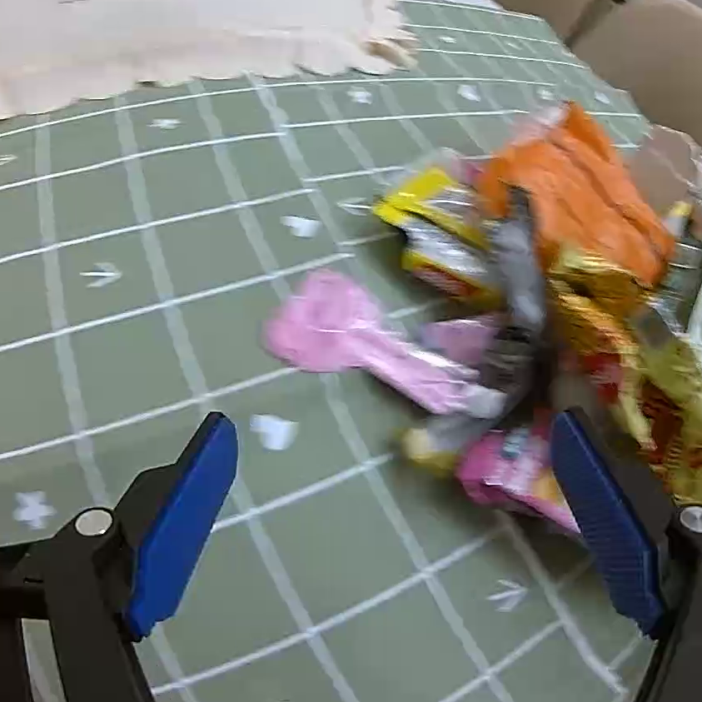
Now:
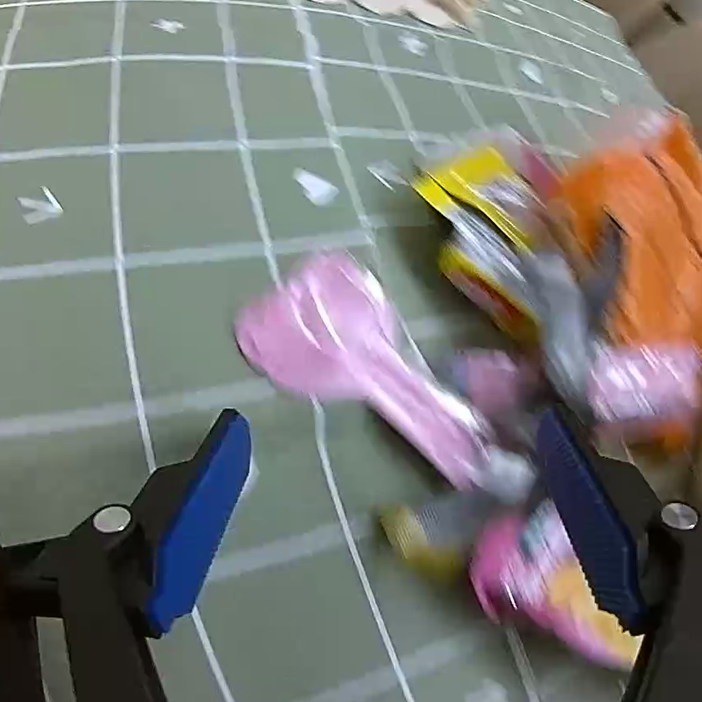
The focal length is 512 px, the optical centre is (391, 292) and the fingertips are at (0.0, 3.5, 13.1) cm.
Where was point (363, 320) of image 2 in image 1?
[354, 313]
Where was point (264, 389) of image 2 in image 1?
[288, 371]
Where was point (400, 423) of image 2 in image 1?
[392, 379]
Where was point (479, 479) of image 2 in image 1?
[461, 405]
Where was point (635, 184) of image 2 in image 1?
[543, 168]
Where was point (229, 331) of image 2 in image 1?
[259, 336]
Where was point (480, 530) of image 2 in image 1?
[469, 438]
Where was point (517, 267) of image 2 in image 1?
[468, 253]
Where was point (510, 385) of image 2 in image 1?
[479, 339]
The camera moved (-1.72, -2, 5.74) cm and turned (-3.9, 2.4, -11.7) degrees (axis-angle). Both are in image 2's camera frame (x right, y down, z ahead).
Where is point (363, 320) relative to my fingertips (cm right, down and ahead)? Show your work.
Same point in image 1: (354, 313)
Lens distortion: small
With the camera's turn undone = (354, 313) rotated by (3.9, -2.4, 11.7) degrees = (333, 268)
Parallax in y = 268 - 320 = -52 px
Pixels from centre = 268 - 292 = -24 px
Depth = (focal length · move down - pixels from centre · move ahead) / parallax = (512 · (-2) - (-24) · 5.74) / (-52) = (-1024 - (-137.76)) / (-52) = -886.24 / (-52) = 17.0 cm
Right of the camera = (x - centre x) · depth / focal length = (363 - 391) · 17.0 / 512 = -0.9 cm
Down from the camera = (y - centre y) · depth / focal length = (320 - 292) · 17.0 / 512 = 0.9 cm
From the fingertips = (right, down, depth) - fingertips = (-0.9, 0.9, 17.0) - (0.0, 3.5, 13.1) = (-0.9, -2.6, 3.9) cm
Between the fingers? no
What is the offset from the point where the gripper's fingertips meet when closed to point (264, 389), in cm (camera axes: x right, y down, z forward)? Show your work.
Same point in image 1: (288, 371)
Lens distortion: small
With the camera's turn undone = (288, 371) rotated by (3.9, -2.4, 11.7) degrees = (256, 312)
Parallax in y = 312 - 389 = -77 px
Pixels from centre = 312 - 292 = 20 px
Depth = (focal length · move down - pixels from centre · move ahead) / parallax = (512 · (-2) - 20 · 5.74) / (-77) = (-1024 - 114.8) / (-77) = -1138.8 / (-77) = 14.8 cm
Right of the camera ≈ -3.8 cm
Down from the camera ≈ 2.9 cm
From the fingertips = (right, down, depth) - fingertips = (-3.8, 2.9, 14.8) - (0.0, 3.5, 13.1) = (-3.8, -0.6, 1.7) cm
Between the fingers? no
